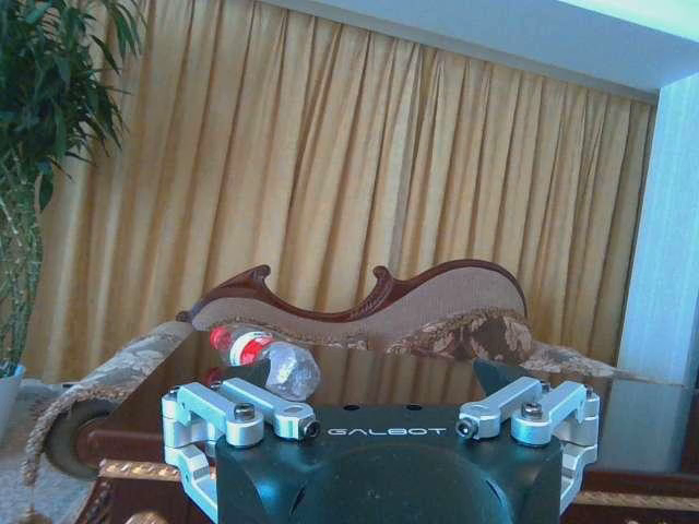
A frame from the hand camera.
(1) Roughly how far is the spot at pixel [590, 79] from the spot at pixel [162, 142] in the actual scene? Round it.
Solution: 9 ft
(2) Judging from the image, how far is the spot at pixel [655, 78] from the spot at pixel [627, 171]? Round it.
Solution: 2 ft
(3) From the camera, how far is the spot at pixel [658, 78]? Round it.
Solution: 8 ft
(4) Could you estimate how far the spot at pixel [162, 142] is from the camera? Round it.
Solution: 8 ft
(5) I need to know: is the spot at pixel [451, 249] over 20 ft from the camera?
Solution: no
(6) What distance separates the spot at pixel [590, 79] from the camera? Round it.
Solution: 9 ft
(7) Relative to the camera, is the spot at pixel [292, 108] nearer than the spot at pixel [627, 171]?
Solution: yes
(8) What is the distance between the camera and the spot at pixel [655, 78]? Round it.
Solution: 8 ft
